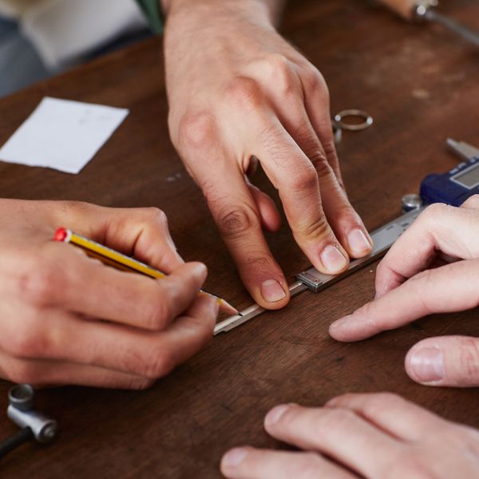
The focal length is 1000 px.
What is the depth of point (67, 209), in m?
0.437
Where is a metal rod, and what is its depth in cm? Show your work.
Location: (253, 311)
Edge pixels: (214, 333), (304, 284)
Apparent size = √((304 − 214)² + (333 − 284)²) = 102 px
Real size ≈ 4.8 cm
Depth = focal length × real size ÷ apparent size = 1000 × 4.8 ÷ 102 = 47.1 cm
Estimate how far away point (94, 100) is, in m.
0.641
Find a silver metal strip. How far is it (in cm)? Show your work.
Location: (329, 280)
Edge pixels: (215, 334), (425, 207)
Apparent size = √((425 − 215)² + (334 − 207)²) = 245 px
Real size ≈ 11.9 cm
Depth = focal length × real size ÷ apparent size = 1000 × 11.9 ÷ 245 = 48.6 cm
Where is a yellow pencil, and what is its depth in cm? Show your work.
Location: (125, 261)
Edge pixels: (57, 232), (240, 314)
Apparent size = √((240 − 57)² + (314 − 232)²) = 201 px
Real size ≈ 8.3 cm
Depth = focal length × real size ÷ apparent size = 1000 × 8.3 ÷ 201 = 41.3 cm
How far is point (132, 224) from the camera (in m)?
0.437
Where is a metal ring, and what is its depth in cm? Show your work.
Location: (353, 125)
Edge pixels: (334, 120), (373, 120)
Apparent size = 373 − 334 = 39 px
Real size ≈ 2.3 cm
Depth = focal length × real size ÷ apparent size = 1000 × 2.3 ÷ 39 = 59.0 cm
